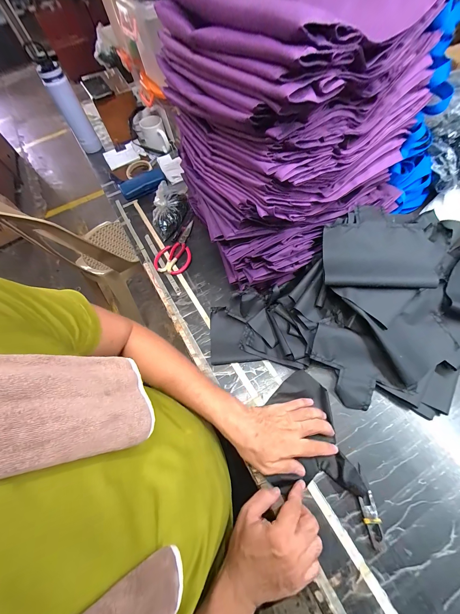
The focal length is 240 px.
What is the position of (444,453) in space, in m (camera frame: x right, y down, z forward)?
(0.355, 0.242, 0.391)

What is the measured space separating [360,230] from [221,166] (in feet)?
1.05

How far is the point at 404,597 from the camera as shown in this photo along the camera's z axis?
317 millimetres

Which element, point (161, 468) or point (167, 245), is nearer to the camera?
point (161, 468)

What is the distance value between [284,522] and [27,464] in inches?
12.80

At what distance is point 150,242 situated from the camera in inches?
27.99

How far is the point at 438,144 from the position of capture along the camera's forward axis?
562mm

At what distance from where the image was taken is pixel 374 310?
43.8 cm

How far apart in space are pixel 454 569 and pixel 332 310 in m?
0.40

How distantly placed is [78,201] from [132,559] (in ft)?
8.69

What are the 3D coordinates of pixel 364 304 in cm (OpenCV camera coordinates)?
(25.1, -0.4, 44.3)

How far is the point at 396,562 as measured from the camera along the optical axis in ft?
1.10

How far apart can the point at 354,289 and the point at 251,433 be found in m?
0.32

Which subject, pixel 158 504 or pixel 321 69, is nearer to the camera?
pixel 158 504

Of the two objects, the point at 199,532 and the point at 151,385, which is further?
the point at 151,385

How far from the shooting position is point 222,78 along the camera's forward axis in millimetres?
380

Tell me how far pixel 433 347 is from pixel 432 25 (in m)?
0.54

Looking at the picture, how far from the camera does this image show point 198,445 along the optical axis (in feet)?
1.09

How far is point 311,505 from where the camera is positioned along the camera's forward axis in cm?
37.6

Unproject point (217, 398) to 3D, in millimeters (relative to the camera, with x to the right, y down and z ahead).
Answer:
(-20, 150, 388)

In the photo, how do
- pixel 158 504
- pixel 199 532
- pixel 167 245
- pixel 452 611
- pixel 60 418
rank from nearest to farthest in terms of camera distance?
pixel 60 418 < pixel 158 504 < pixel 199 532 < pixel 452 611 < pixel 167 245

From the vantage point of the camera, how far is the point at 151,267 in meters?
0.65

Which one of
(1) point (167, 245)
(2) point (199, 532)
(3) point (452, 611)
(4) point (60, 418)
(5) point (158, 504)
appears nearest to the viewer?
(4) point (60, 418)
